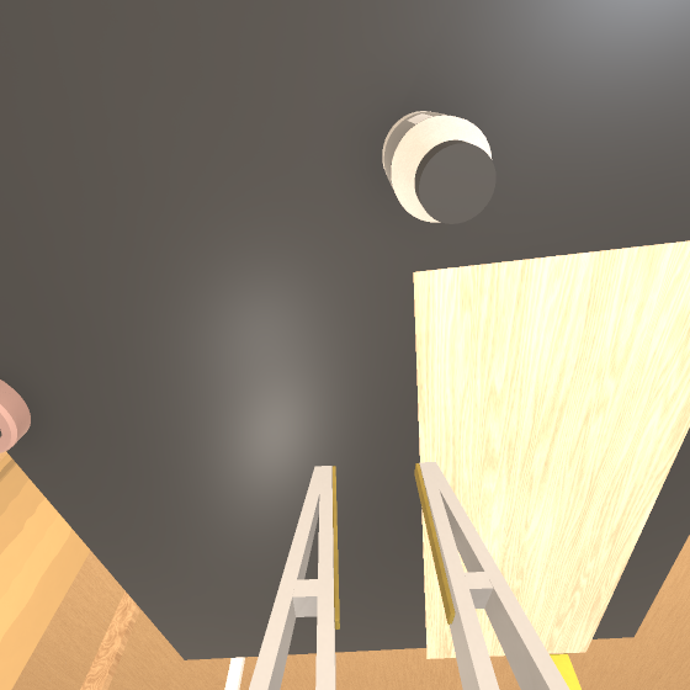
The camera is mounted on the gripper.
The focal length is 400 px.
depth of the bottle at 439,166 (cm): 15.2
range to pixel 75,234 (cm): 26.8
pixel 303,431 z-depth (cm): 36.4
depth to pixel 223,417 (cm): 35.5
